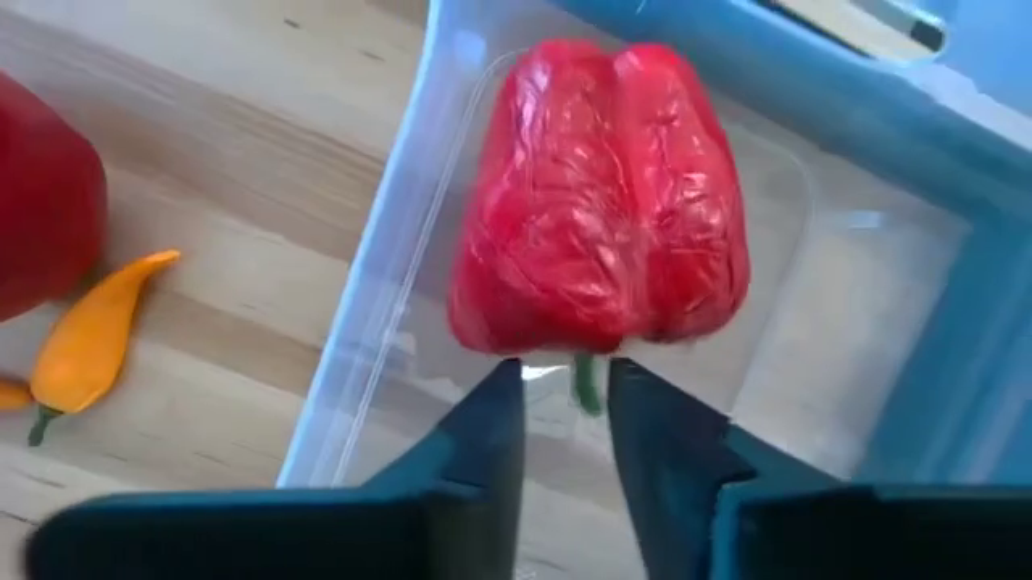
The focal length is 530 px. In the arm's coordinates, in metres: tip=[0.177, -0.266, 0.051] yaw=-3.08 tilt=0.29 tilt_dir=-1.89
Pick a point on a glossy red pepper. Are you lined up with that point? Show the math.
Glossy red pepper: pixel (600, 203)
Going straight down, the gripper lands at: (538, 335)
Gap right in the image ≈ 0.002 m
Gap up in the image ≈ 0.036 m
Image right, in the arm's axes = (cos(yaw), sin(yaw)) = (cos(-3.08), sin(-3.08)) = (-0.998, -0.062)
Image up, in the arm's axes = (-sin(yaw), cos(yaw)) = (0.062, -0.998)
Move = gap right · image right + gap up · image up = 0.002 · (-0.998, -0.062) + 0.036 · (0.062, -0.998) = (0.000, -0.036) m
New position = tip + move = (0.177, -0.266) + (0.000, -0.036) = (0.177, -0.302) m
Length of the move = √(0.000² + (-0.036)²) = 0.036 m
Lined up (within 0.02 m)? 0.036 ≥ 0.02, so no
